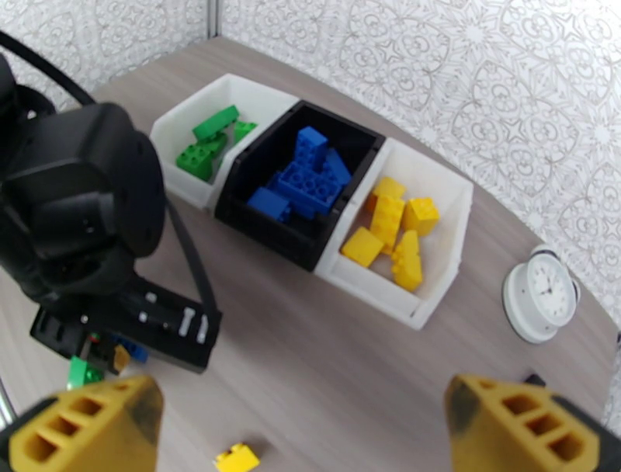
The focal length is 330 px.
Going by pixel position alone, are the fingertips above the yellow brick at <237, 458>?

Yes.

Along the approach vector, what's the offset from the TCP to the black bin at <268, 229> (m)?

Still 0.230 metres.

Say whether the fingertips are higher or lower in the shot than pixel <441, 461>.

In the shot, the fingertips appear higher than pixel <441, 461>.

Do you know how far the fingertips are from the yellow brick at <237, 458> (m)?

approx 0.180 metres

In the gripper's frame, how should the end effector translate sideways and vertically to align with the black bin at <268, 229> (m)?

It's 0.041 metres to the left and 0.052 metres down.

